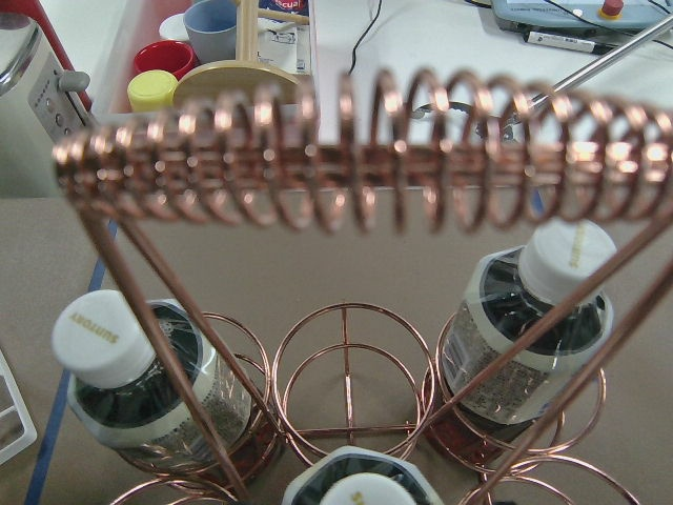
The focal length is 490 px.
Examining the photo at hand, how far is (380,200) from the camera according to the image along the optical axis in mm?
470

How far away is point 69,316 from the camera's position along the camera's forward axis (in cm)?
16.4

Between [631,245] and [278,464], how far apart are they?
0.993 feet

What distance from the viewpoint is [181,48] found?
0.622 metres

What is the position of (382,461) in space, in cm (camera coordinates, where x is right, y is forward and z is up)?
(1.6, 17.4, -7.3)

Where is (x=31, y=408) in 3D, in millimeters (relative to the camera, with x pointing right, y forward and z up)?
(-228, 363, -114)

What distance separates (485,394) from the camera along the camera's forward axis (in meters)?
0.234

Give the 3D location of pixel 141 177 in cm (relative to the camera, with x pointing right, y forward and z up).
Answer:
(-2.5, 6.2, 1.0)

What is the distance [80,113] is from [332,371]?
17.44 inches

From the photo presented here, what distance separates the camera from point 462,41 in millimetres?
783

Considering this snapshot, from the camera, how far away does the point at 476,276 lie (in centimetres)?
21.9

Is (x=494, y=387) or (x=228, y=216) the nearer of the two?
(x=228, y=216)

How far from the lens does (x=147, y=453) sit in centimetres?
20.1

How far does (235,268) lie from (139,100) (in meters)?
0.254

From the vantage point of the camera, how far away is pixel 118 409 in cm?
18.1

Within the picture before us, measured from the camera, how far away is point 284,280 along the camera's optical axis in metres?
0.423

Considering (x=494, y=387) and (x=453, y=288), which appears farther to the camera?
(x=453, y=288)

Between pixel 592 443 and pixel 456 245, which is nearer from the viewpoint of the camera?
pixel 592 443

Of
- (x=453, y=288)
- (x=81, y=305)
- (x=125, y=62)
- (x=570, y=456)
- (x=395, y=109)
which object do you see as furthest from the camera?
(x=125, y=62)

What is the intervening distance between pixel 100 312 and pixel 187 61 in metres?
0.536

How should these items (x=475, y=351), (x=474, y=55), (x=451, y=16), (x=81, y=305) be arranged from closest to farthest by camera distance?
1. (x=81, y=305)
2. (x=475, y=351)
3. (x=474, y=55)
4. (x=451, y=16)

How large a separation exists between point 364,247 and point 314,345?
0.103 m

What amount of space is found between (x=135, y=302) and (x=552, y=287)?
147 mm
